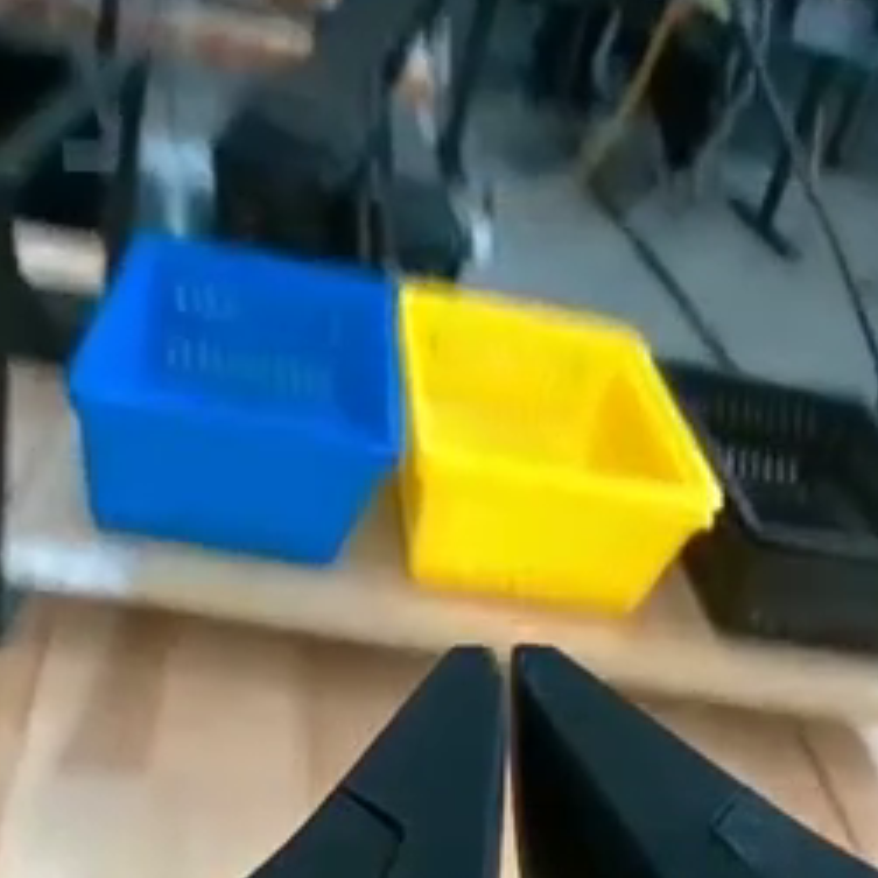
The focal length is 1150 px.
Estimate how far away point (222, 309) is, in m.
0.505
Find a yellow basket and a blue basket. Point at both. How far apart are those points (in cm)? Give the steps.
Yellow basket: at (561, 487), depth: about 39.7 cm
Blue basket: at (236, 376), depth: about 51.9 cm
Difference in the image plane: about 14.2 cm
Depth difference = 51.9 - 39.7 = 12.2 cm
Distance = sqrt(difference in the image plane^2 + depth difference^2) = sqrt(14.2^2 + 12.2^2) = 18.7 cm
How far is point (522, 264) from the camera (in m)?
3.420
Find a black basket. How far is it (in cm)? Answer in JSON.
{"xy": [841, 557], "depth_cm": 42.2}
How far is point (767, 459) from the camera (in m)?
0.562
